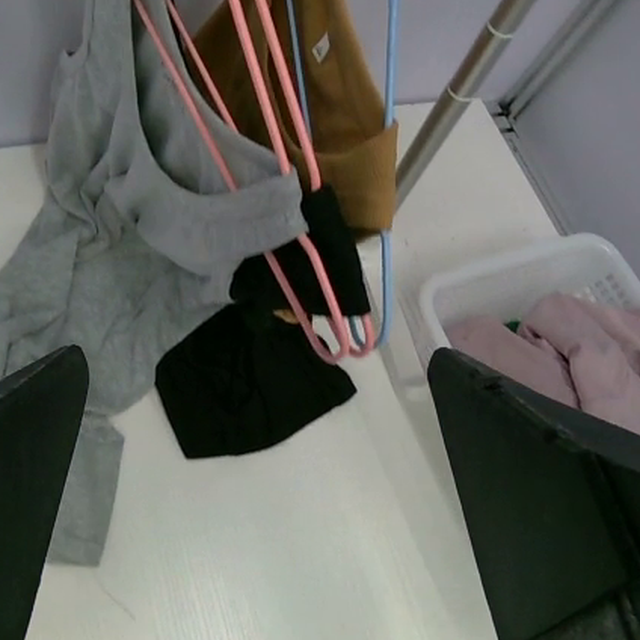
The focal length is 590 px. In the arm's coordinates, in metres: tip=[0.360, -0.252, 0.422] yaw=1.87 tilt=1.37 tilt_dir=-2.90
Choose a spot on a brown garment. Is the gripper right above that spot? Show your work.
Brown garment: pixel (344, 107)
Where the gripper would land: (144, 534)
Error right in the image ≈ 0.068 m
Error up in the image ≈ 0.193 m
Image right, in the arm's axes = (cos(yaw), sin(yaw)) = (cos(1.87), sin(1.87)) = (-0.295, 0.956)
Image up, in the arm's axes = (-sin(yaw), cos(yaw)) = (-0.956, -0.295)
Move = error right · image right + error up · image up = 0.068 · (-0.295, 0.956) + 0.193 · (-0.956, -0.295) = (-0.205, 0.008) m
Target = tip + move = (0.360, -0.252) + (-0.205, 0.008) = (0.155, -0.244) m
Distance to move = √((-0.205)² + 0.008²) = 0.205 m
Lined up (within 0.02 m)? 0.205 ≥ 0.02, so no
